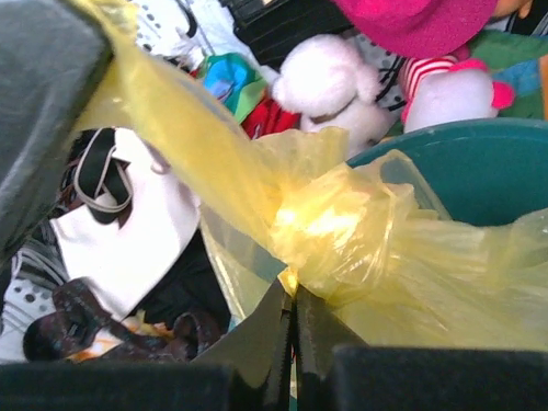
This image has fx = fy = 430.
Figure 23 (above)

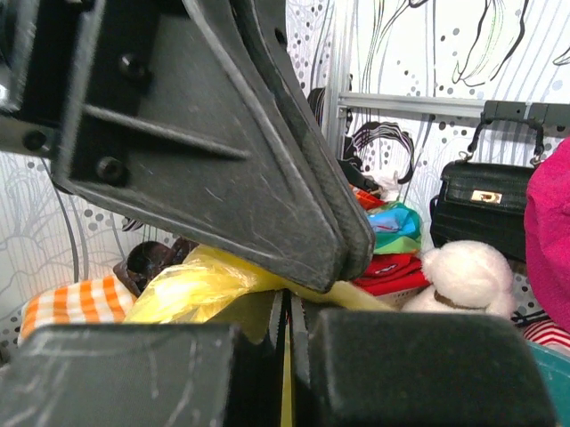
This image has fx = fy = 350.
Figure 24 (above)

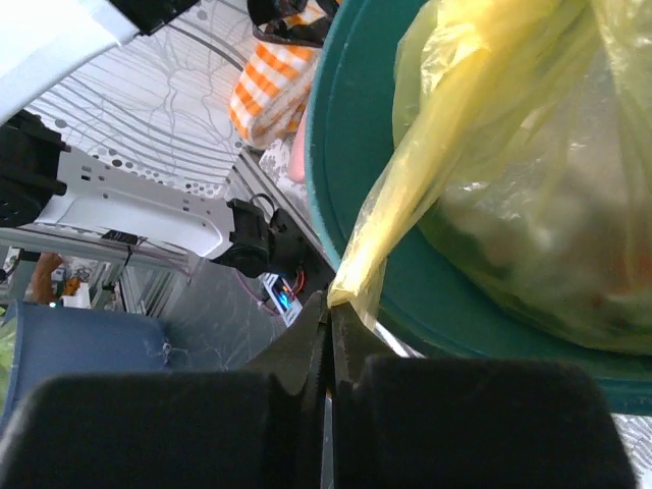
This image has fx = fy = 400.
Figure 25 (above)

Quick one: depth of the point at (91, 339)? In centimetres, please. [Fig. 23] 65.2 cm
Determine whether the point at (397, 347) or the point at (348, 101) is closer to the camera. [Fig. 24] the point at (397, 347)
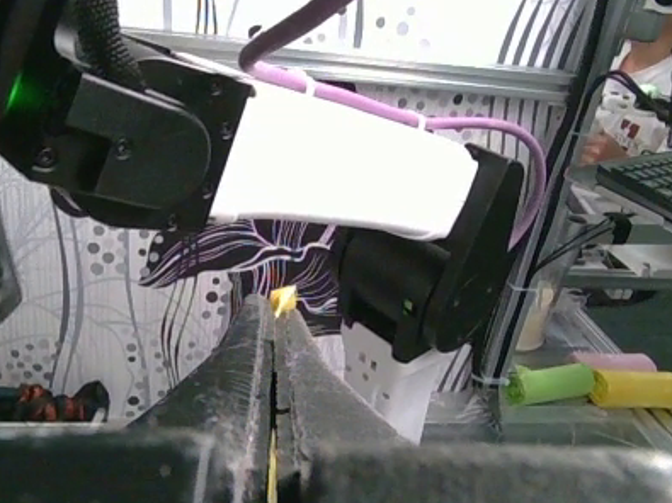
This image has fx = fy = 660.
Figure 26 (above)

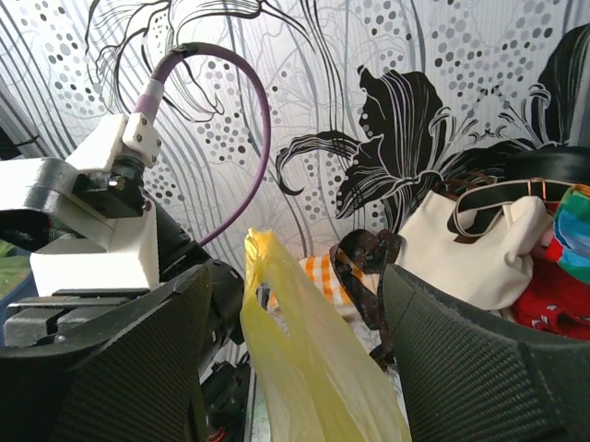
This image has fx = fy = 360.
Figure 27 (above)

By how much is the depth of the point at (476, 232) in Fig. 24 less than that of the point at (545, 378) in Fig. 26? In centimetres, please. 37.8 cm
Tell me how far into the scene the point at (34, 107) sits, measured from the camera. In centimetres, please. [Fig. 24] 9.0 cm
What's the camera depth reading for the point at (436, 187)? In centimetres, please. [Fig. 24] 69.8 cm
